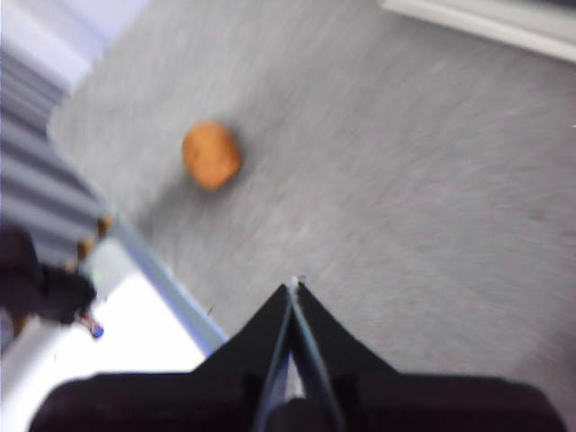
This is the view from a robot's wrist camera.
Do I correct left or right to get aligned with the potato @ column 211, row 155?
Left.

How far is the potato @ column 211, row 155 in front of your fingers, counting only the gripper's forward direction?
336 mm.

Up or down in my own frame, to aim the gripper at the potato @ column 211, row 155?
Down.

